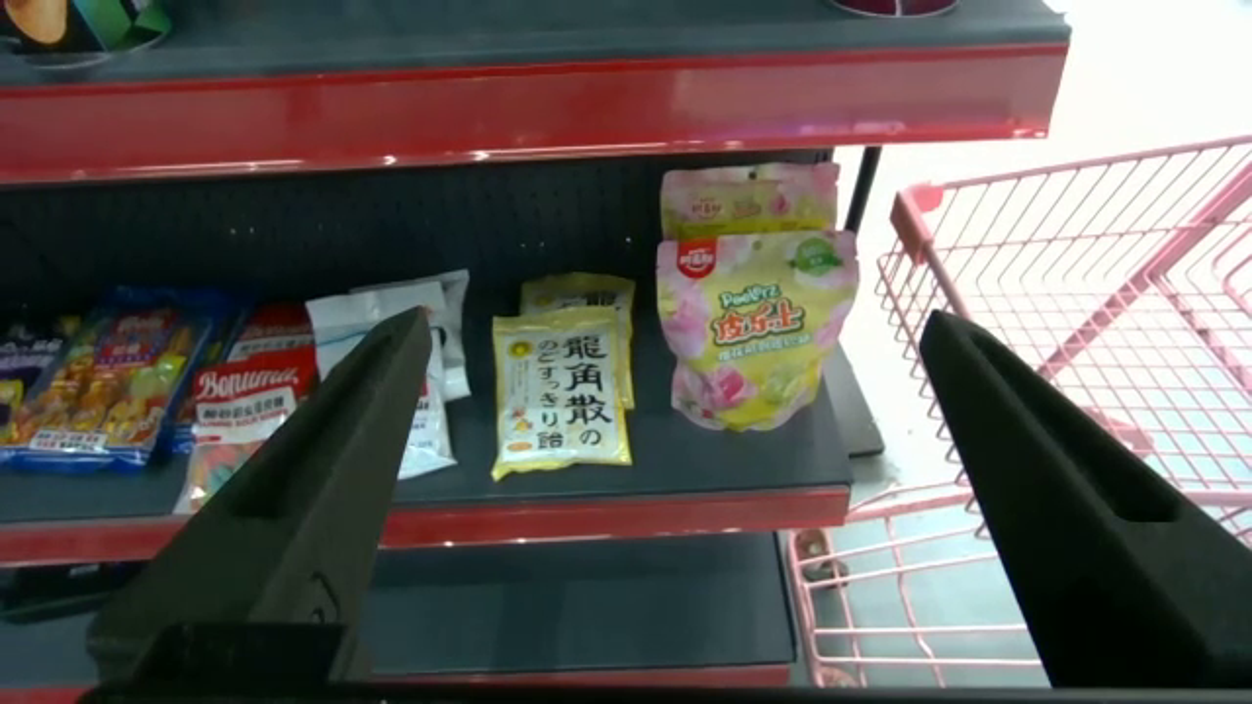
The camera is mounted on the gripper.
From the image, the width of the yellow packet @ 558,352 is estimated at 12.0 cm.
From the lens, the yellow packet @ 558,352 is about 67.1 cm away.
